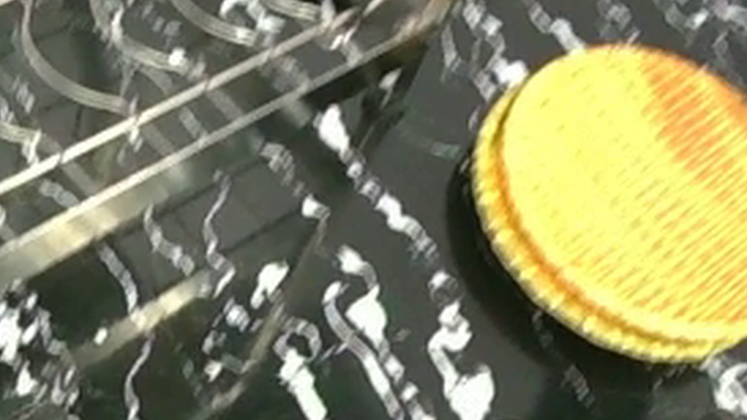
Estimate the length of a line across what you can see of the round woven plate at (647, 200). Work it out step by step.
True size: about 17.5 cm
Edges: (545, 70), (745, 336)
Apparent size = sqrt((745 - 545)^2 + (336 - 70)^2) = 333 px
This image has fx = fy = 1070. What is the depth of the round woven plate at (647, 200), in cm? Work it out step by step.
Depth = focal length * true size / apparent size = 1070 * 17.5 / 333 = 56.2 cm
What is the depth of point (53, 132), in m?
0.489
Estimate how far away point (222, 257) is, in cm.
48.7
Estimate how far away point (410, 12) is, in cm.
50.0
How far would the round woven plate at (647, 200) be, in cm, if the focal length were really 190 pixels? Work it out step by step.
Depth = focal length * true size / apparent size = 190 * 17.5 / 333 = 10.0 cm
